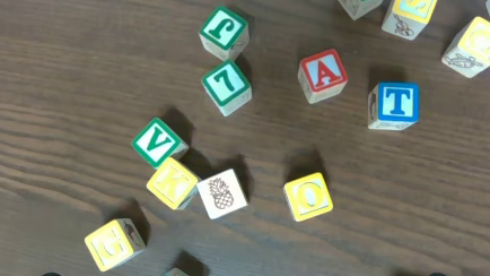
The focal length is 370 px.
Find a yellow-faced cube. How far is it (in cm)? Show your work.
Position in the image: (306, 191)
Edge pixels: (301, 177), (314, 216)
Apparent size = √((314 − 301)² + (216 − 177)²) = 41 px
Real size ≈ 3.0 cm
Distance from the camera = focal length × real size / apparent size = 370 × 3.0 / 41 = 27.1 cm
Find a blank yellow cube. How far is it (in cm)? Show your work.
Position in the image: (115, 243)
Edge pixels: (104, 225), (125, 261)
Apparent size = √((125 − 104)² + (261 − 225)²) = 42 px
Real size ≈ 3.2 cm
Distance from the camera = focal length × real size / apparent size = 370 × 3.2 / 42 = 28.2 cm
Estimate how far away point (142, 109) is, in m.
0.324
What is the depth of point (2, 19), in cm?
34.6
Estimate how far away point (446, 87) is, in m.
0.306
